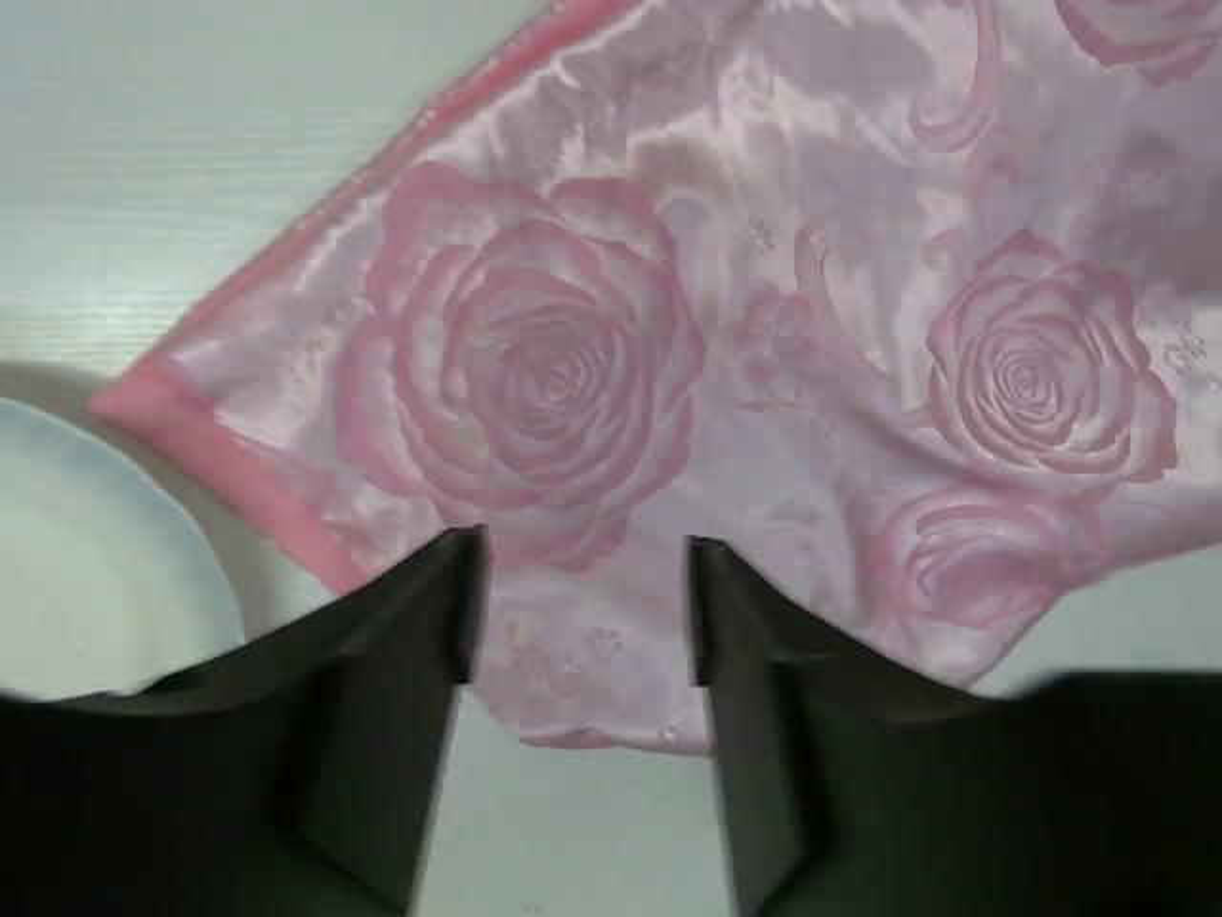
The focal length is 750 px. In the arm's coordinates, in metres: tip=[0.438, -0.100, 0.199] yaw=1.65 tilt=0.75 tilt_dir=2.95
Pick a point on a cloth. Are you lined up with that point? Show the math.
Cloth: pixel (833, 287)
Spot straight below the gripper: (500, 436)
Error right in the picture: about 0.150 m
Error up in the picture: about 0.065 m
Picture right, in the arm's axes = (cos(yaw), sin(yaw)) = (cos(1.65), sin(1.65)) = (-0.079, 0.997)
Picture up, in the arm's axes = (-sin(yaw), cos(yaw)) = (-0.997, -0.079)
Move = error right * picture right + error up * picture up = 0.150 * (-0.079, 0.997) + 0.065 * (-0.997, -0.079) = (-0.077, 0.144) m
Goal = tip + move = (0.438, -0.100) + (-0.077, 0.144) = (0.361, 0.044) m
Distance to move = sqrt((-0.077)^2 + 0.144^2) = 0.163 m
Lined up (within 0.02 m)? 0.163 >= 0.02, so no
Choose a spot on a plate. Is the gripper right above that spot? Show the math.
Plate: pixel (117, 597)
Spot straight below the gripper: (500, 436)
Error right in the picture: about -0.154 m
Error up in the picture: about -0.061 m
Picture right, in the arm's axes = (cos(yaw), sin(yaw)) = (cos(1.65), sin(1.65)) = (-0.079, 0.997)
Picture up, in the arm's axes = (-sin(yaw), cos(yaw)) = (-0.997, -0.079)
Move = error right * picture right + error up * picture up = -0.154 * (-0.079, 0.997) + (-0.061) * (-0.997, -0.079) = (0.073, -0.149) m
Goal = tip + move = (0.438, -0.100) + (0.073, -0.149) = (0.511, -0.249) m
Distance to move = sqrt(0.073^2 + (-0.149)^2) = 0.166 m
Lined up (within 0.02 m)? 0.166 >= 0.02, so no
